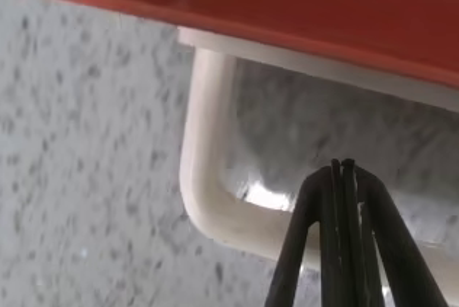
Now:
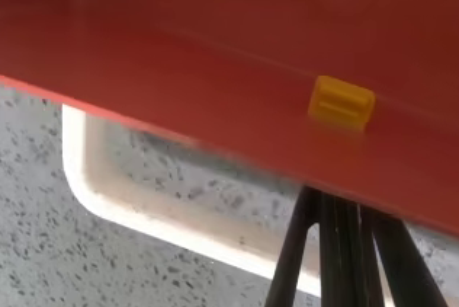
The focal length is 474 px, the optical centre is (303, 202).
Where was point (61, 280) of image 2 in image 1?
out of view
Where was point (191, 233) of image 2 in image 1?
out of view
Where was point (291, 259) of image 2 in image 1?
on the gripper
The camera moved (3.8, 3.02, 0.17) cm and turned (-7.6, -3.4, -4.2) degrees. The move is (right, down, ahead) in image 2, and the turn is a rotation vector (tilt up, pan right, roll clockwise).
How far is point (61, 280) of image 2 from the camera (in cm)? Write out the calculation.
Same point in image 1: out of view, so can't triangulate
Depth by eye: about 22.0 cm
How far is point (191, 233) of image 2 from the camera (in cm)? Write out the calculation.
Same point in image 1: out of view, so can't triangulate
Depth by eye: about 15.2 cm
